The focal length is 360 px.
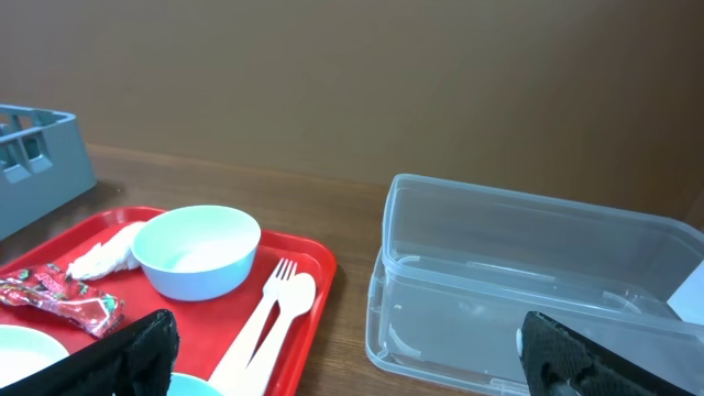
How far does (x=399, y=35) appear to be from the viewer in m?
0.502

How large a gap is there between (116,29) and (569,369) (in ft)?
2.314

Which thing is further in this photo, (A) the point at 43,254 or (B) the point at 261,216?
(B) the point at 261,216

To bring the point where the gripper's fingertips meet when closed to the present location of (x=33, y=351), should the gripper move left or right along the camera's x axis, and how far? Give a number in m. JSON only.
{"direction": "left", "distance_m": 0.227}

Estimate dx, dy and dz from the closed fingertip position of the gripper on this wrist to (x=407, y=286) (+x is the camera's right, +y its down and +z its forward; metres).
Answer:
(0.043, 0.030, 0.164)

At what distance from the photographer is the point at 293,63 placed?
0.542 metres

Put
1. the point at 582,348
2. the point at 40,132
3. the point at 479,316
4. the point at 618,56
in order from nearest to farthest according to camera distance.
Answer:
the point at 582,348 → the point at 479,316 → the point at 40,132 → the point at 618,56

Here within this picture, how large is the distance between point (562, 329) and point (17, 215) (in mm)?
538

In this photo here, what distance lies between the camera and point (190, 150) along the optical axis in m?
0.638

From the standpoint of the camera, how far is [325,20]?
508 millimetres

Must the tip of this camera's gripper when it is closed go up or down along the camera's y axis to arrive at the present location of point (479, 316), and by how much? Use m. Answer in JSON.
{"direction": "down", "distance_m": 0.054}

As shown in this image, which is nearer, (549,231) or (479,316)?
(479,316)

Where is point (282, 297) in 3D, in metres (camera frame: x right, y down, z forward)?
(-0.063, 0.096, 0.338)

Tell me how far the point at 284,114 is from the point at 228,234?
0.851 feet

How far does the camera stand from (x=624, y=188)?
0.549 metres

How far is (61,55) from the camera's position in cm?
59.4

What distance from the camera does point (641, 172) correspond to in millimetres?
533

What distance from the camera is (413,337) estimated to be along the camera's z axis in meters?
0.294

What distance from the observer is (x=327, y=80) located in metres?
0.546

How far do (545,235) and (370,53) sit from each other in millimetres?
338

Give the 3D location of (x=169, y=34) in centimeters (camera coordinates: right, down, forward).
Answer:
(-27.8, -25.2, 55.0)

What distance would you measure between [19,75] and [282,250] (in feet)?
1.993

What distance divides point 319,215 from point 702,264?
417 mm

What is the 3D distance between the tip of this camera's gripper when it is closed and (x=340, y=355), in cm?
23.0

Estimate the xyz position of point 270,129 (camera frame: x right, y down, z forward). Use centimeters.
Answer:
(-13.2, -11.3, 59.7)

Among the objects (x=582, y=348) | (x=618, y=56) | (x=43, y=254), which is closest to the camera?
(x=582, y=348)

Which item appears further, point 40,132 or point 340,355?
point 40,132
